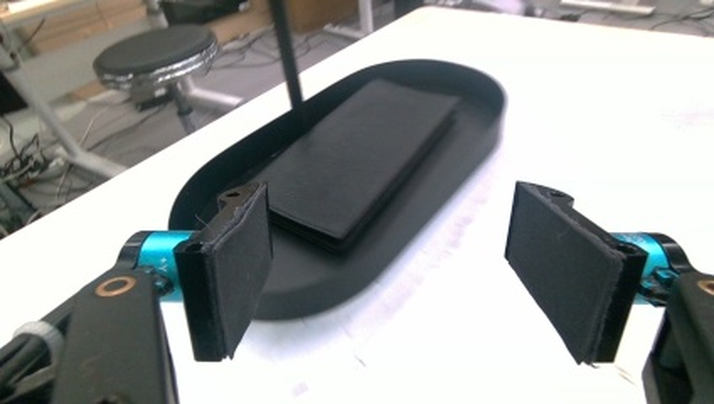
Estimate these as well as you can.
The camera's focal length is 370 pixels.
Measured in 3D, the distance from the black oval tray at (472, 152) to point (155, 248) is 22cm.
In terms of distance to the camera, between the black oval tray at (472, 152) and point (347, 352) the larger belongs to the black oval tray at (472, 152).
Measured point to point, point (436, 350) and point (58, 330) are 16cm apart.
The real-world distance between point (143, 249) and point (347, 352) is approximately 14cm.
